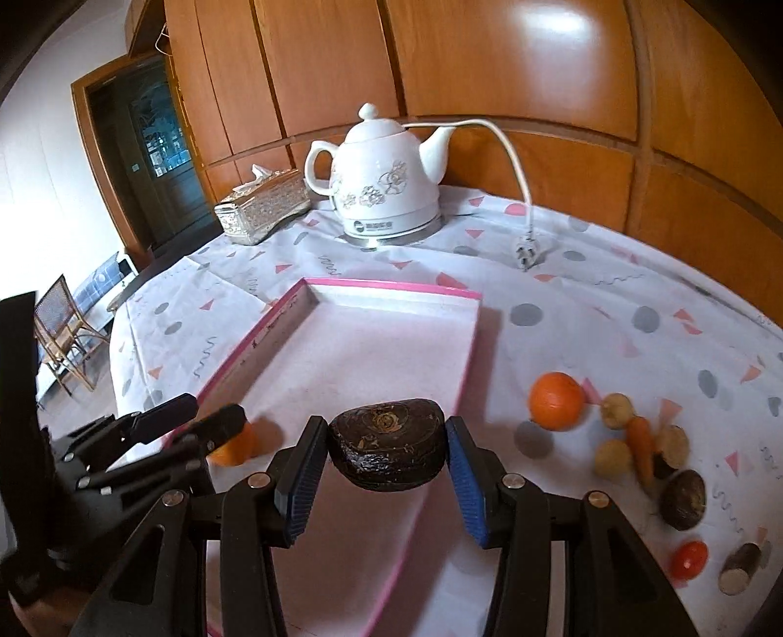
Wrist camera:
Operator: I'm about to grab the dark brown fruit at (389, 449). How wide is it? In cm, please.
Robot: 4.4
Operator: What distance separates the dark brown fruit at (389, 449) from the camera? In cm, please.
Robot: 10.0
